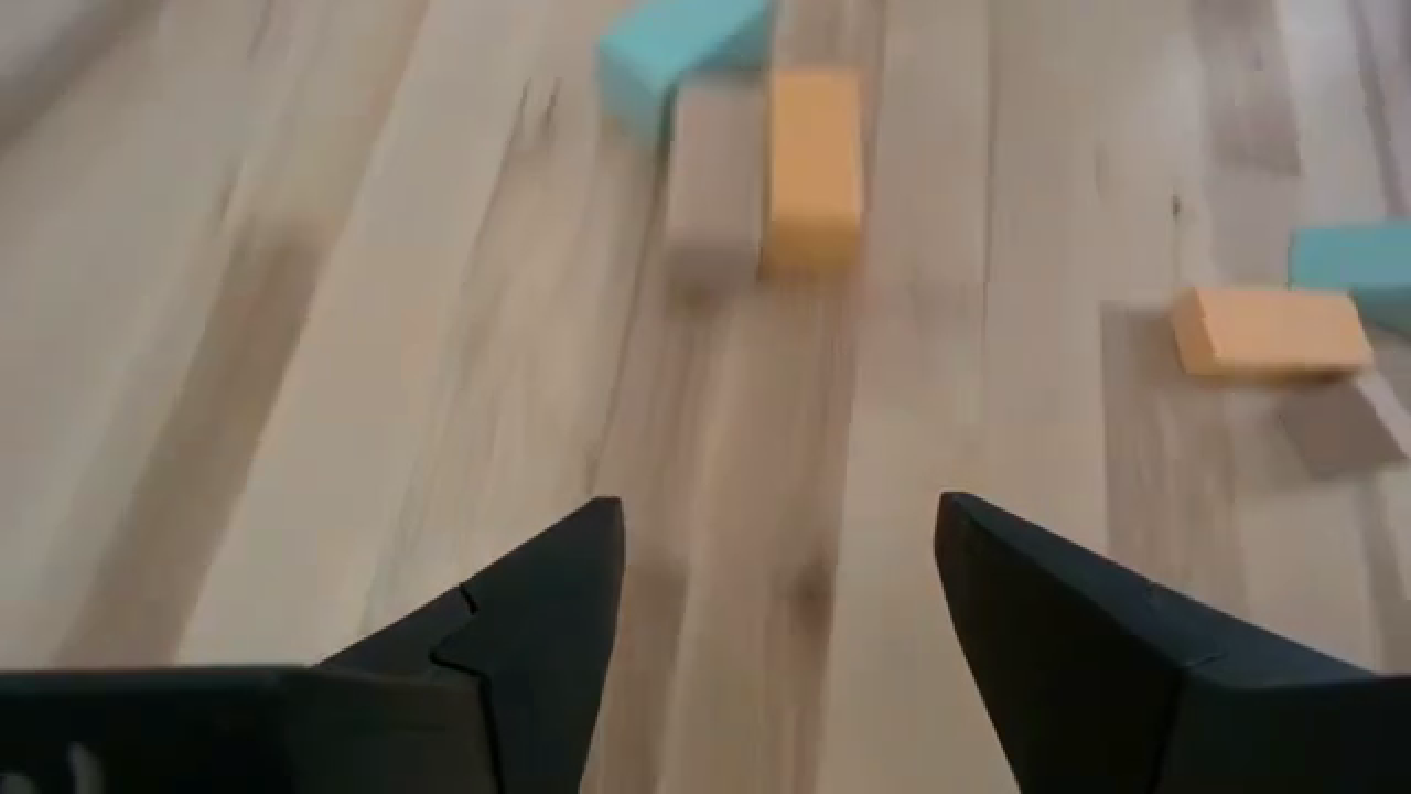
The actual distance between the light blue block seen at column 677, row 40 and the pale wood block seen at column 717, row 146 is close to 4.0 cm.
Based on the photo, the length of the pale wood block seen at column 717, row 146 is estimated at 7.0 cm.
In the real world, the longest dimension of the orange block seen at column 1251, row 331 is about 6.3 cm.
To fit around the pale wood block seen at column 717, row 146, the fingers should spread 3.0 cm.
